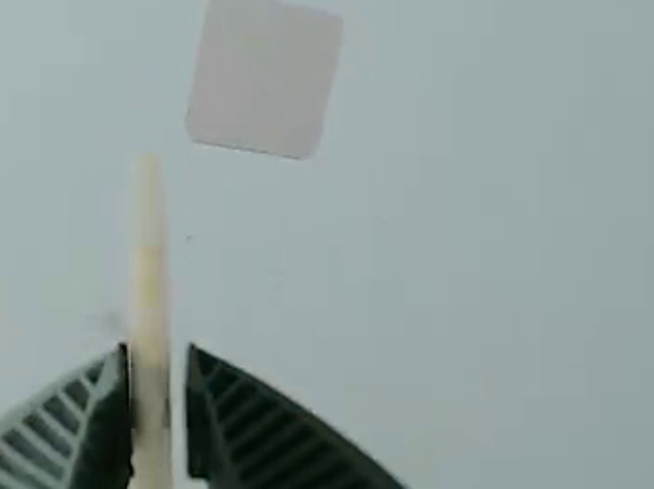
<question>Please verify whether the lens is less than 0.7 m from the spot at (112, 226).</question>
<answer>Yes</answer>
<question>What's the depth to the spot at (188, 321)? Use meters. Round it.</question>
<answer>0.35</answer>
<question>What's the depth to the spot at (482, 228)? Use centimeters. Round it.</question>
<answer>41</answer>
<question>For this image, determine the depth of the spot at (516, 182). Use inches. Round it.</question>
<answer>16</answer>
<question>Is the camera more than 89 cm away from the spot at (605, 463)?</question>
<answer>No</answer>
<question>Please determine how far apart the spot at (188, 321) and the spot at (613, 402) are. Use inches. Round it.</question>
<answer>10</answer>
